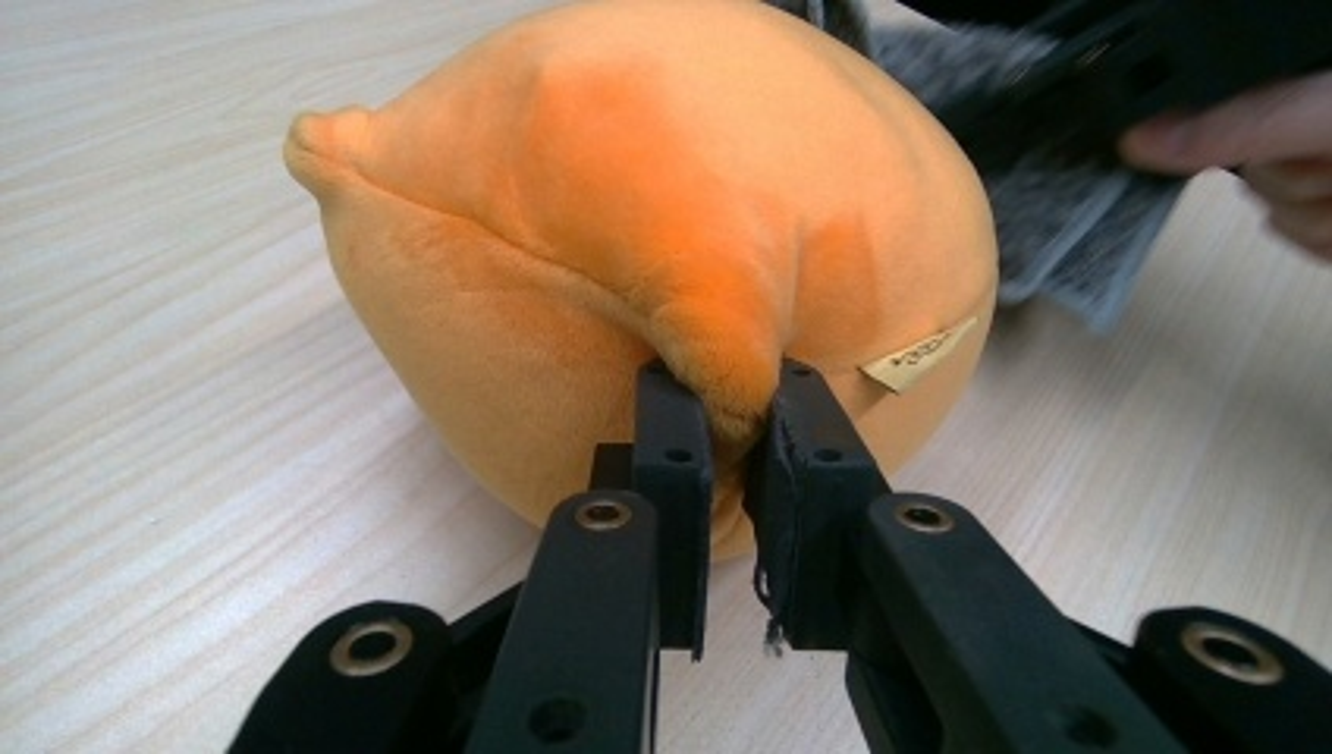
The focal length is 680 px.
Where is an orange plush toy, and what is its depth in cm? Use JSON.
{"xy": [658, 183], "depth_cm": 9.3}
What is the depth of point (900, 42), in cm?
20.2
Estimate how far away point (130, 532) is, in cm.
15.5
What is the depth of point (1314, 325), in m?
0.271
